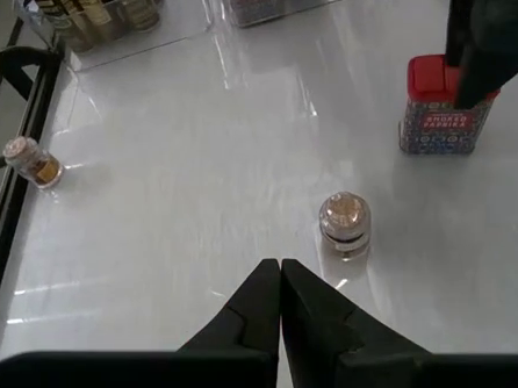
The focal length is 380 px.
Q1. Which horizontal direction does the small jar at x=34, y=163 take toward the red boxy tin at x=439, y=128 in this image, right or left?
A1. Right

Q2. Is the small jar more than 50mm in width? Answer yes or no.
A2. No

